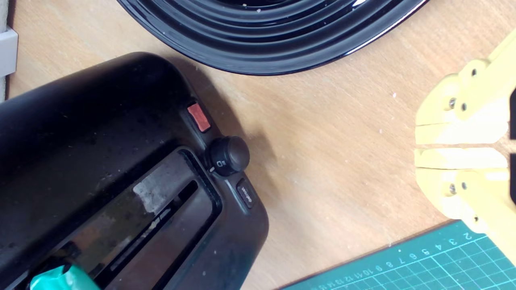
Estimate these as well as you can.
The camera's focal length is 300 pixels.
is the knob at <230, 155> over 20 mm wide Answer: yes
